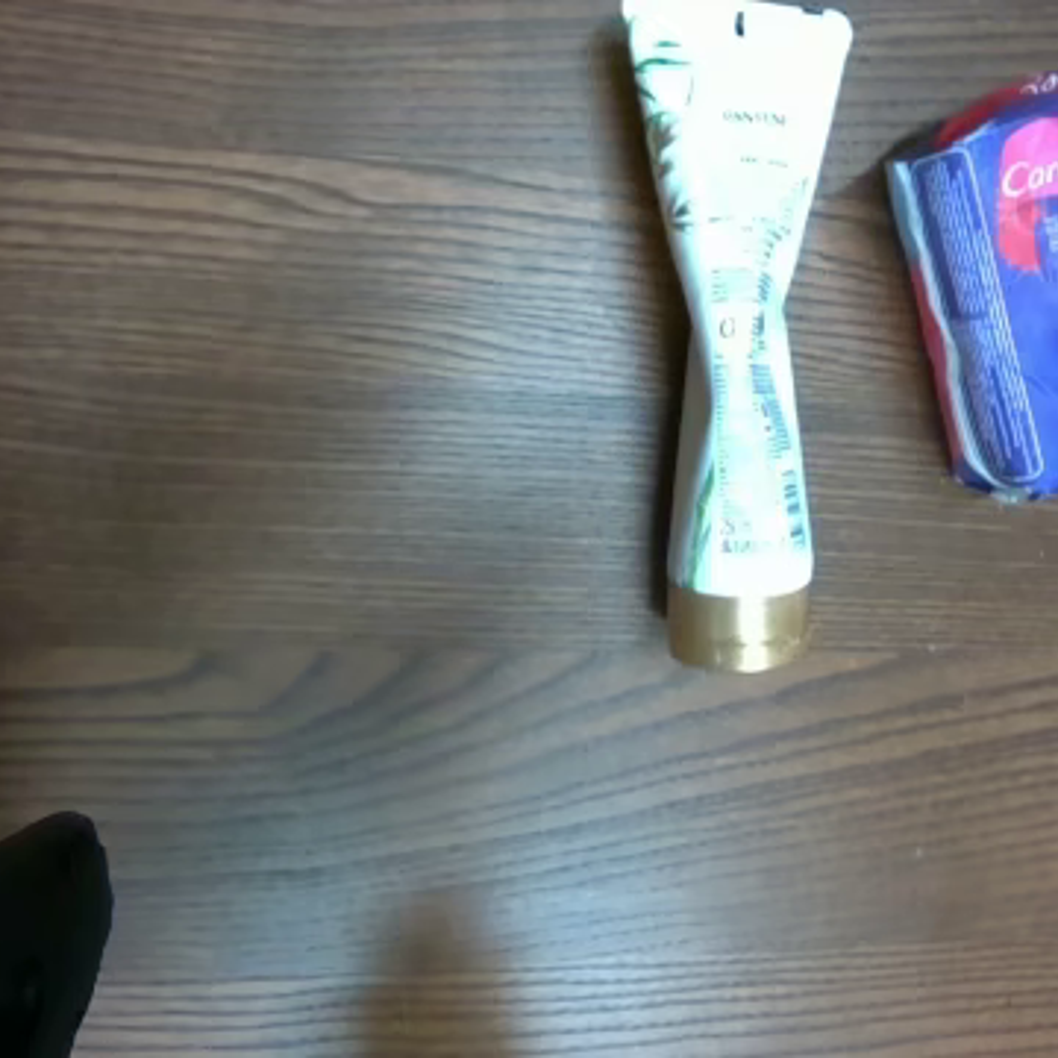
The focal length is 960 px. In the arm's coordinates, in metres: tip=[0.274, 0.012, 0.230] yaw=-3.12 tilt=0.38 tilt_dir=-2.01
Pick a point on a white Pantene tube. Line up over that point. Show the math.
White Pantene tube: pixel (736, 60)
Going straight down, the gripper lands at: (464, 550)
Gap right in the image ≈ 0.079 m
Gap up in the image ≈ 0.153 m
Image right, in the arm's axes = (cos(yaw), sin(yaw)) = (cos(-3.12), sin(-3.12)) = (-1.000, -0.022)
Image up, in the arm's axes = (-sin(yaw), cos(yaw)) = (0.022, -1.000)
Move = gap right × image right + gap up × image up = 0.079 × (-1.000, -0.022) + 0.153 × (0.022, -1.000) = (-0.076, -0.155) m
Goal = tip + move = (0.274, 0.012) + (-0.076, -0.155) = (0.198, -0.143) m
Distance to move = √((-0.076)² + (-0.155)²) = 0.173 m
Lined up before the move (within 0.02 m)? 0.173 ≥ 0.02, so no
